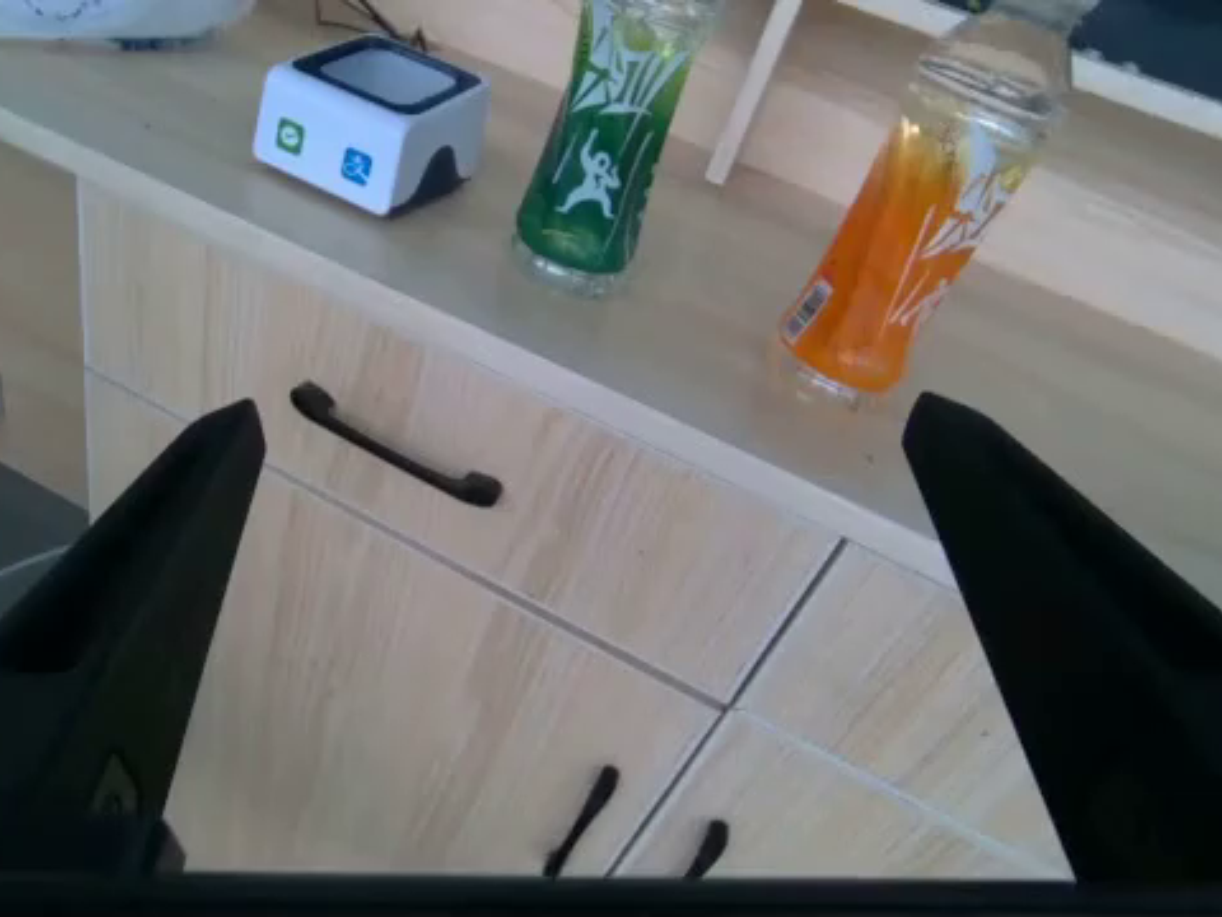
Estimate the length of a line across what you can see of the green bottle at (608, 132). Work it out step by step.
Physical size ≈ 5.2 cm
Opposite edges: (556, 114), (659, 150)
Apparent size = √((659 − 556)² + (150 − 114)²) = 109 px
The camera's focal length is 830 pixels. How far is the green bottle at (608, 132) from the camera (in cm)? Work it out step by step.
Depth = focal length × physical size / apparent size = 830 × 5.2 / 109 = 39.6 cm
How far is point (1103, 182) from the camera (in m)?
0.620
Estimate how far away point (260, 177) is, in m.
0.448
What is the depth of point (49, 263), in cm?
116.0
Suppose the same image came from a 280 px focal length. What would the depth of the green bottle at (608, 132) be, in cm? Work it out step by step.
Depth = focal length × physical size / apparent size = 280 × 5.2 / 109 = 13.4 cm
